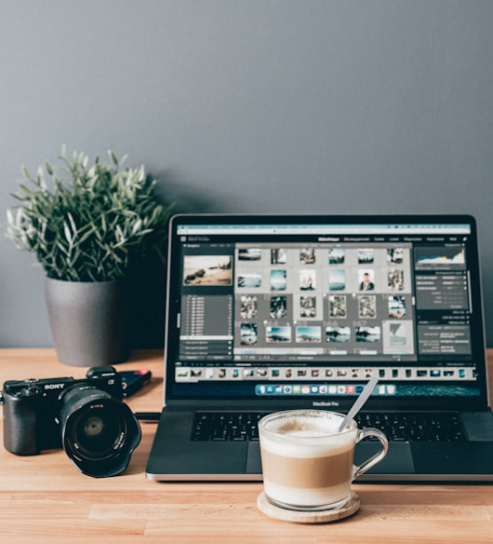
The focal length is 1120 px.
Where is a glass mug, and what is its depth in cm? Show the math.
Pixel: (312, 458)
Endpoints: (262, 464), (387, 449)
Size in pixels = sqrt((387 - 262)^2 + (464 - 449)^2) = 126 px
True size ≈ 11.0 cm
Distance = focal length * true size / size in pixels = 1120 * 11.0 / 126 = 97.8 cm
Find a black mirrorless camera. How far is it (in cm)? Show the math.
Pixel: (73, 420)
Endpoints: (4, 405), (140, 434)
Size in pixels = sqrt((140 - 4)^2 + (434 - 405)^2) = 139 px
True size ≈ 13.6 cm
Distance = focal length * true size / size in pixels = 1120 * 13.6 / 139 = 109.6 cm
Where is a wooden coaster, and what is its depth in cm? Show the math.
Pixel: (309, 514)
Endpoints: (259, 509), (357, 510)
Size in pixels = sqrt((357 - 259)^2 + (510 - 509)^2) = 98 px
True size ≈ 8.6 cm
Distance = focal length * true size / size in pixels = 1120 * 8.6 / 98 = 98.3 cm
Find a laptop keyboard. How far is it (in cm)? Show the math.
Pixel: (365, 419)
Endpoints: (193, 425), (461, 427)
Size in pixels = sqrt((461 - 193)^2 + (427 - 425)^2) = 268 px
True size ≈ 27.3 cm
Distance = focal length * true size / size in pixels = 1120 * 27.3 / 268 = 114.1 cm
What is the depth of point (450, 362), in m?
1.218
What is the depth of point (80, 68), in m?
1.429
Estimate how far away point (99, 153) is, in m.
1.450
